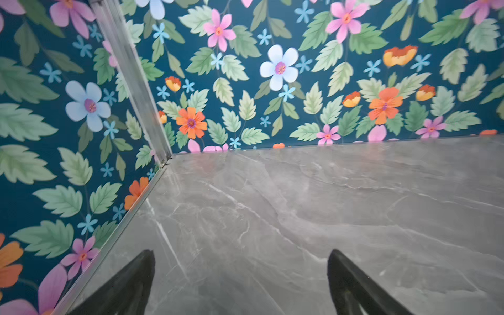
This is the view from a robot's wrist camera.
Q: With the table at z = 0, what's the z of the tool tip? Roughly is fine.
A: 15 cm
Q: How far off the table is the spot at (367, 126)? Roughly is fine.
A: 2 cm
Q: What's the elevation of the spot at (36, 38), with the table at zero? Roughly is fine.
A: 28 cm
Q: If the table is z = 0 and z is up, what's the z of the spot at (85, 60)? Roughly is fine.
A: 25 cm
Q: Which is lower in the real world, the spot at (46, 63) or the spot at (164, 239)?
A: the spot at (164, 239)
